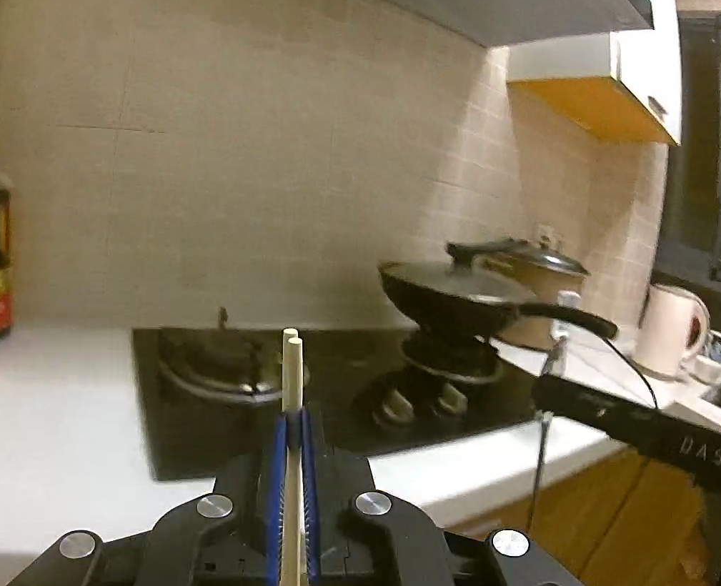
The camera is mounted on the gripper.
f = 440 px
Compute the norm of the vector from pixel (617, 319) to pixel (379, 289).
[A] 93 cm
[B] 171 cm
=> A
Compute the norm of the vector from pixel (588, 250) to pixel (399, 423).
[A] 122 cm
[B] 233 cm
=> A
Compute the norm of the vector from pixel (399, 316) to pixel (191, 272).
[A] 24 cm
[B] 52 cm
=> B
